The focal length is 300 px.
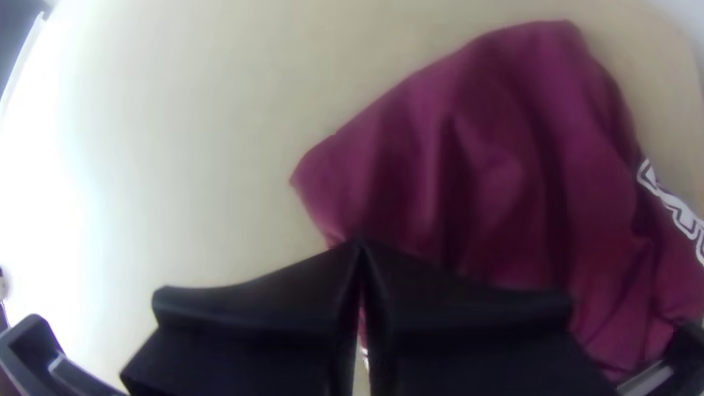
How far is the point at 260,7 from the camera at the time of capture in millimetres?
181

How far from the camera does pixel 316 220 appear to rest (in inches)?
5.95

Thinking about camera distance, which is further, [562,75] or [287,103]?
[287,103]

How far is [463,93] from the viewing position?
133 millimetres

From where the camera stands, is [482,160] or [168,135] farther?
[168,135]

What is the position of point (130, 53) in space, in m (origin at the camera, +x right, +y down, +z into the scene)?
(-0.217, -0.132, 0.207)

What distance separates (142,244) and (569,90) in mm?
283

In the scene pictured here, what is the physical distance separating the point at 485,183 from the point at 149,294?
0.222 metres

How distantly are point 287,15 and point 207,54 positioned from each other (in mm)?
66

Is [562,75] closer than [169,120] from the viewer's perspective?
Yes

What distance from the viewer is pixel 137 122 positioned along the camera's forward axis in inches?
7.50

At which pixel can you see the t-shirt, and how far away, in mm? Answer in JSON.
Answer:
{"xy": [505, 169], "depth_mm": 122}

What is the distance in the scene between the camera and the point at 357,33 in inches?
6.44

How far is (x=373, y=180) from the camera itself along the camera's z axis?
13.8cm

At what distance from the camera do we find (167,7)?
0.673 feet

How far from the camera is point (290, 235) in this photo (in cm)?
15.7

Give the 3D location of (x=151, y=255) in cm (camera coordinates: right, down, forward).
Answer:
(-13.9, 4.4, 17.4)

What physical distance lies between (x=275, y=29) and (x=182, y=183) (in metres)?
0.119
